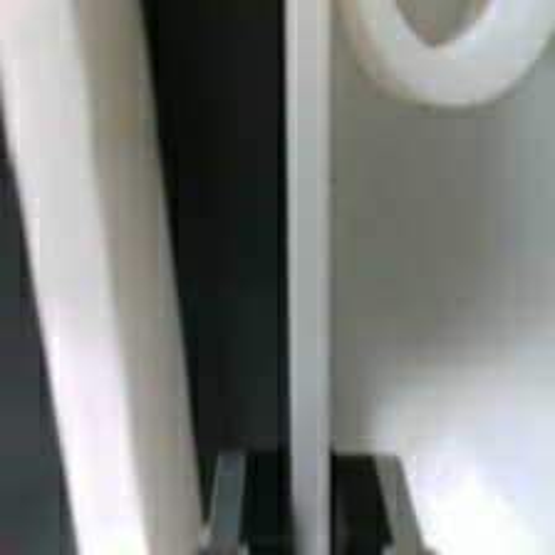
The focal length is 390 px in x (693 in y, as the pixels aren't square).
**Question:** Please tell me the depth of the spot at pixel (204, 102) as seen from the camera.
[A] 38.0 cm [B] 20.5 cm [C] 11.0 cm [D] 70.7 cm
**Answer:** [C]

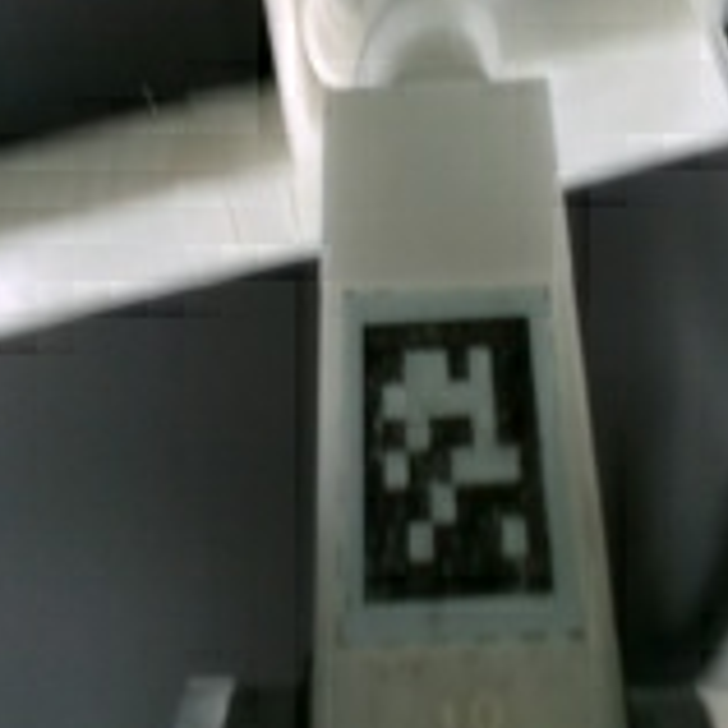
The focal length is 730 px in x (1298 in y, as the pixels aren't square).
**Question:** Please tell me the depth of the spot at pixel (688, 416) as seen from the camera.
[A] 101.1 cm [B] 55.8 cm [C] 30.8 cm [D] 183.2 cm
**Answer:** [C]

